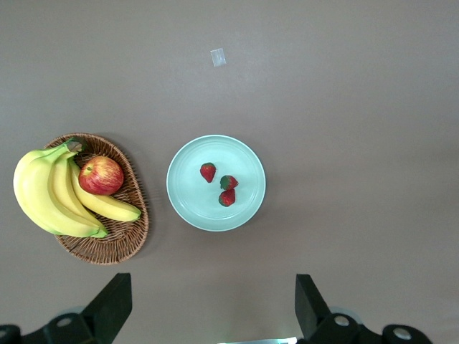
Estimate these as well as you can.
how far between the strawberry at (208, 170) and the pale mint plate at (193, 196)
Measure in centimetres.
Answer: 7.6 centimetres
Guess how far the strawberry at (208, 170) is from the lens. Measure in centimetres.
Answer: 54.1 centimetres
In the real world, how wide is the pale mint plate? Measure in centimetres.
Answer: 19.8 centimetres
